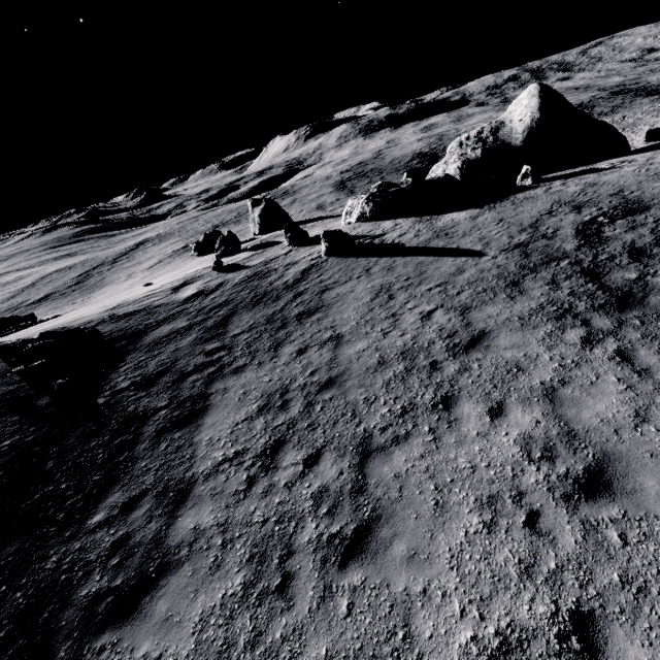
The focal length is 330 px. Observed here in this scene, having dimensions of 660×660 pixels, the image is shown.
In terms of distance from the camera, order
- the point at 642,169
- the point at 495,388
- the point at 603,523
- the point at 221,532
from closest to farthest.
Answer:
the point at 603,523, the point at 221,532, the point at 495,388, the point at 642,169

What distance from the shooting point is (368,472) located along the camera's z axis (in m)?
6.66

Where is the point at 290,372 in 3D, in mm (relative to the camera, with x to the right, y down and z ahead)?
(-1191, 1284, 9898)

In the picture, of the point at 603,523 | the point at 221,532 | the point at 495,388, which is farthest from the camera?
the point at 495,388

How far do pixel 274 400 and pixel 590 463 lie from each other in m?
6.91

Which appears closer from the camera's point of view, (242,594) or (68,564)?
(242,594)

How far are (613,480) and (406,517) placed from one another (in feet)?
11.3

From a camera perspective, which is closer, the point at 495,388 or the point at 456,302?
the point at 495,388

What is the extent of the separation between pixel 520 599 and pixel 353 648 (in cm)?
239

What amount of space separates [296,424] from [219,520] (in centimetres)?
256

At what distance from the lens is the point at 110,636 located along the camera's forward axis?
5.38 m

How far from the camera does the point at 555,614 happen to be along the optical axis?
4320 mm

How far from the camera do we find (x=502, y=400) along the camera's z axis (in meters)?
7.30

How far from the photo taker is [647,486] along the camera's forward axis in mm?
5270

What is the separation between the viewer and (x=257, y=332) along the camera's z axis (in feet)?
40.5

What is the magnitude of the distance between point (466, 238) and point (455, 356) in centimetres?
837

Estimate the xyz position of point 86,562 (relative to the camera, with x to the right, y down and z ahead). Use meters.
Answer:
(-4.71, 4.49, 6.38)

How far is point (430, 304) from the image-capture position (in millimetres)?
11148

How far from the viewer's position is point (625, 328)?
8.16 meters

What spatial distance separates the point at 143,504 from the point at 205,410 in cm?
270

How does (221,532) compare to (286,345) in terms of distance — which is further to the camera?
(286,345)

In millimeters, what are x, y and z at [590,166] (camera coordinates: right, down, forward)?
(17507, -10990, 22188)

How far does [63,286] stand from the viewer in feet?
182
